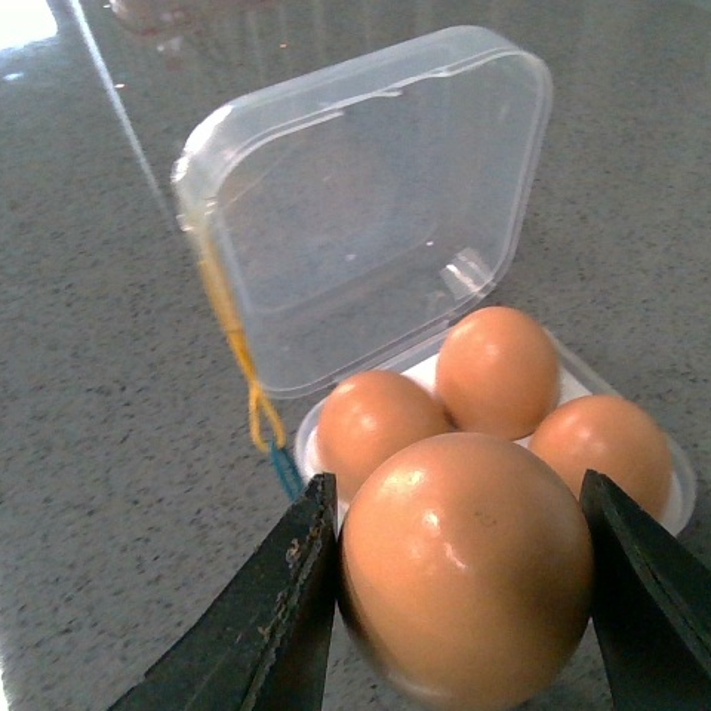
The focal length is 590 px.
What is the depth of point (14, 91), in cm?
48.4
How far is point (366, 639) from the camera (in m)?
0.085
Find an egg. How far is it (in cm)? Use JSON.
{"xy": [467, 562], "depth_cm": 7.9}
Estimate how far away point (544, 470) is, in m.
0.091
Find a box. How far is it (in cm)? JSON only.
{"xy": [316, 193], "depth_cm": 17.4}
